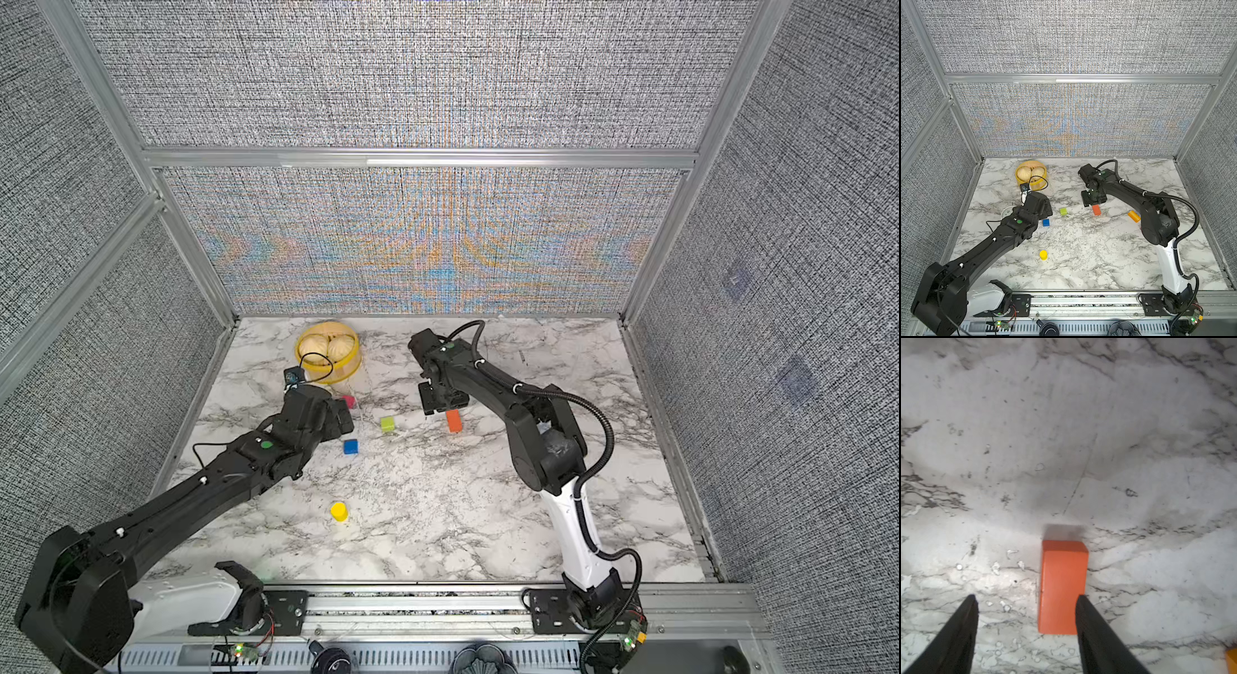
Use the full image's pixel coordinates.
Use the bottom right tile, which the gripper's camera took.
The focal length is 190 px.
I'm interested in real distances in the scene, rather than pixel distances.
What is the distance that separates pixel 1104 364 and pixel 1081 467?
5.8cm

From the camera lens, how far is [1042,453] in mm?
120

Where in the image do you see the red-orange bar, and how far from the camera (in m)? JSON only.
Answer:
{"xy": [1062, 585], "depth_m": 0.127}

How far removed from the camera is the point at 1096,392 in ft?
0.393

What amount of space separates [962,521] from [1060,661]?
0.441 ft

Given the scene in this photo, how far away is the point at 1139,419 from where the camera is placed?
12.9 centimetres

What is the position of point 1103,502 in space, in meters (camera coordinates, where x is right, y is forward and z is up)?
(0.022, 0.137, 0.002)

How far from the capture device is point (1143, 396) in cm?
12.7

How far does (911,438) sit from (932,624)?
13.2 cm

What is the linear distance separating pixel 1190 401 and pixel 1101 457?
0.202 feet

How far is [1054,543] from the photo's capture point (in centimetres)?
13.1

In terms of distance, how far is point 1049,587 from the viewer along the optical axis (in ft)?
0.413

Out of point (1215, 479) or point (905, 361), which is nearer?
point (905, 361)

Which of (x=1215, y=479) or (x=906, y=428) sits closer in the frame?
(x=906, y=428)

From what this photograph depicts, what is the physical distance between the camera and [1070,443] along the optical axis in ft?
0.404

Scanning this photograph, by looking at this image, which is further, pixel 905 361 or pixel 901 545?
pixel 901 545

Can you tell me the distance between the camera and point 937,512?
0.370 ft

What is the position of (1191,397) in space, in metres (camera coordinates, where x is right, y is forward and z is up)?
(0.073, 0.134, 0.063)
